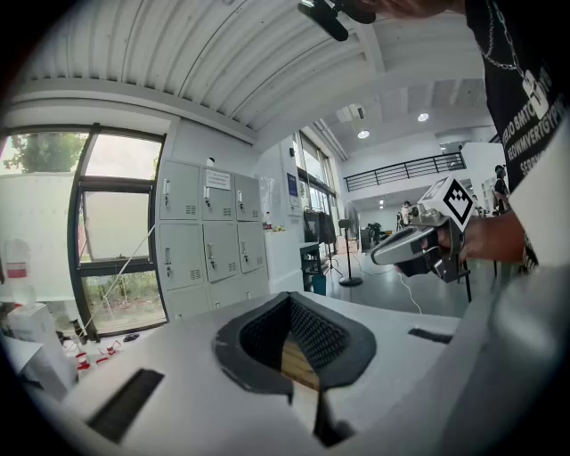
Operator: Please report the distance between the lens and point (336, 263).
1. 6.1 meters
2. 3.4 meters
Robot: 2
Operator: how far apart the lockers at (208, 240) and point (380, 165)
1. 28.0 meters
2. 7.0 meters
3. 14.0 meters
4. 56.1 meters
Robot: 2
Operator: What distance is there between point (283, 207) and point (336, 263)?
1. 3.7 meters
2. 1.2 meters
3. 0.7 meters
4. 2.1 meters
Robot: 4
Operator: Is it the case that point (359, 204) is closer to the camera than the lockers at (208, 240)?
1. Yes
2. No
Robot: 2
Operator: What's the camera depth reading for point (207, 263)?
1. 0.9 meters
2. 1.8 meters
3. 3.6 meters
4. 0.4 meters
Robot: 1
